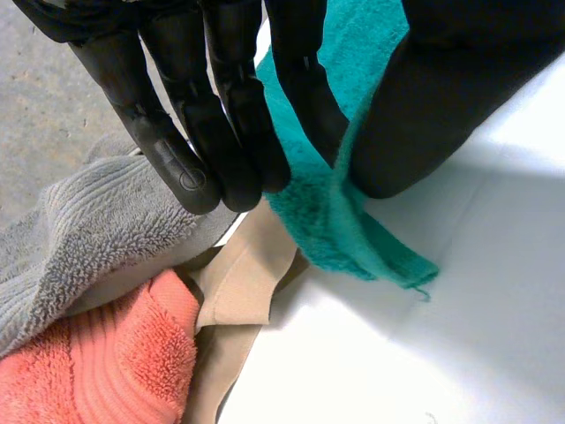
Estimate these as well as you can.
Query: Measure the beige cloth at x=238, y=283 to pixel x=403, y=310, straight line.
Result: 8.2 centimeters.
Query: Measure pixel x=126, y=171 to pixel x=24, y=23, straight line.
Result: 42.0 centimeters.
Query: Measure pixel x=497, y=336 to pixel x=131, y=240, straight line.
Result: 16.5 centimeters.
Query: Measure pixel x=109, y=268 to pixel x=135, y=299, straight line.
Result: 2.8 centimeters.
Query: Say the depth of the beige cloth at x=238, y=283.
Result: 17.8 centimeters.
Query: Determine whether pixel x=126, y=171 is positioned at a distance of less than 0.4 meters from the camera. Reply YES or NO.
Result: YES.
